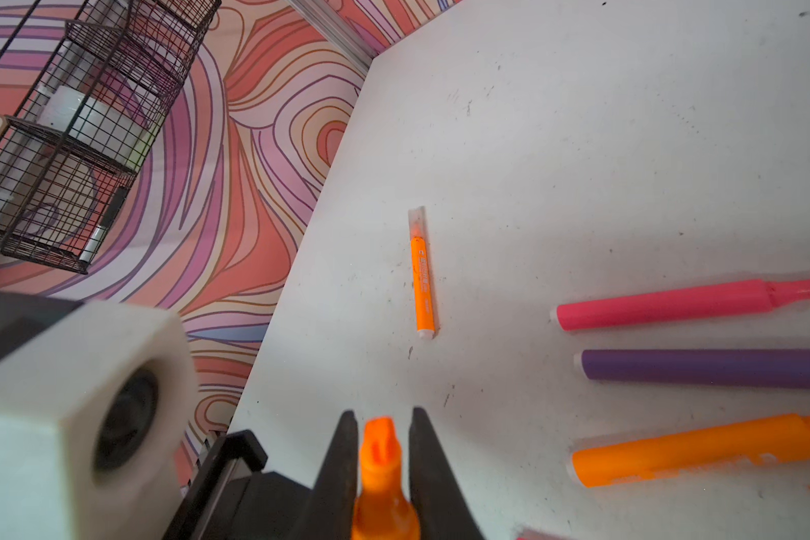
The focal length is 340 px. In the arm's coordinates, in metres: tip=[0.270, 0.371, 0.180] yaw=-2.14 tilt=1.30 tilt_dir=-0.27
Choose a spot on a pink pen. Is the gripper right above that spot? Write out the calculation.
Pink pen: pixel (754, 296)
Spot straight below the gripper: (374, 428)
Error right in the image: about 0.095 m
Error up in the image: about 0.057 m
Image right, in the arm's axes = (cos(yaw), sin(yaw)) = (cos(-2.14), sin(-2.14)) = (-0.539, -0.842)
Image up, in the arm's axes = (-sin(yaw), cos(yaw)) = (0.842, -0.539)
Move = error right * image right + error up * image up = 0.095 * (-0.539, -0.842) + 0.057 * (0.842, -0.539) = (-0.003, -0.111) m
Goal = tip + move = (0.270, 0.371) + (-0.003, -0.111) = (0.267, 0.260) m
Length of the move = sqrt((-0.003)^2 + (-0.111)^2) = 0.111 m
Lined up (within 0.02 m)? 0.111 >= 0.02, so no
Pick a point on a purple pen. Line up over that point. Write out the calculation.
Purple pen: pixel (648, 366)
Spot straight below the gripper: (374, 428)
Error right in the image: about 0.044 m
Error up in the image: about 0.041 m
Image right, in the arm's axes = (cos(yaw), sin(yaw)) = (cos(-2.14), sin(-2.14)) = (-0.539, -0.842)
Image up, in the arm's axes = (-sin(yaw), cos(yaw)) = (0.842, -0.539)
Move = error right * image right + error up * image up = 0.044 * (-0.539, -0.842) + 0.041 * (0.842, -0.539) = (0.011, -0.059) m
Goal = tip + move = (0.270, 0.371) + (0.011, -0.059) = (0.281, 0.312) m
Length of the move = sqrt(0.011^2 + (-0.059)^2) = 0.060 m
Lined up to begin with (within 0.02 m)? 0.060 >= 0.02, so no
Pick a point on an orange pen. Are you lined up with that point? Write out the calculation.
Orange pen: pixel (417, 215)
Spot straight below the gripper: (374, 428)
Error right in the image: about -0.093 m, after correcting for the viewing angle (in raw pixels, the point is right of the landing spot)
Error up in the image: about 0.231 m
Image right, in the arm's axes = (cos(yaw), sin(yaw)) = (cos(-2.14), sin(-2.14)) = (-0.539, -0.842)
Image up, in the arm's axes = (-sin(yaw), cos(yaw)) = (0.842, -0.539)
Move = error right * image right + error up * image up = -0.093 * (-0.539, -0.842) + 0.231 * (0.842, -0.539) = (0.245, -0.046) m
Goal = tip + move = (0.270, 0.371) + (0.245, -0.046) = (0.515, 0.325) m
Length of the move = sqrt(0.245^2 + (-0.046)^2) = 0.249 m
Lined up (within 0.02 m)? 0.249 >= 0.02, so no
